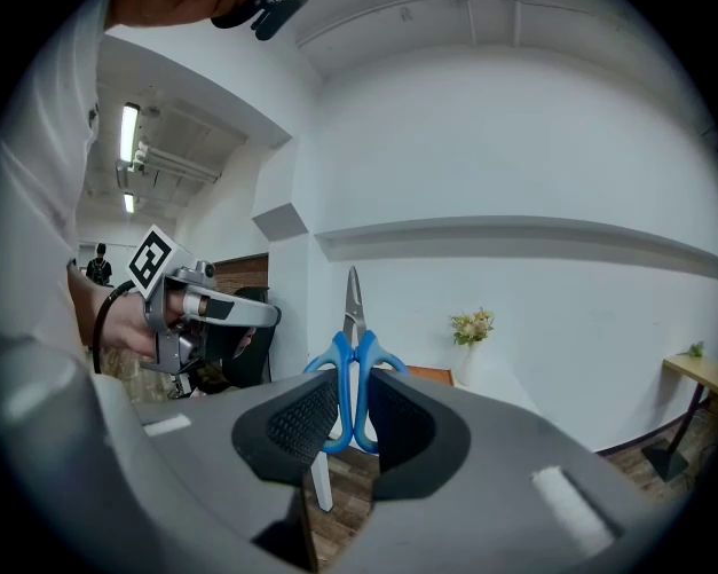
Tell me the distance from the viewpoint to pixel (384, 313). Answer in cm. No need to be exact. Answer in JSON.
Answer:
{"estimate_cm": 97}
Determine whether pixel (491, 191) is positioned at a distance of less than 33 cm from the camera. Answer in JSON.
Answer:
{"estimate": false}
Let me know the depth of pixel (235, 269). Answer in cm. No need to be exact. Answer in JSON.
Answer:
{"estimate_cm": 171}
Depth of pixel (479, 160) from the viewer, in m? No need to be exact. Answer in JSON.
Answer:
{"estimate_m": 0.59}
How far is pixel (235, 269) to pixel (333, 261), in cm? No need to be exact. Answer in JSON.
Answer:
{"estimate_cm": 138}
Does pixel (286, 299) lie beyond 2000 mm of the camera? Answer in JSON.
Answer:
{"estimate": false}
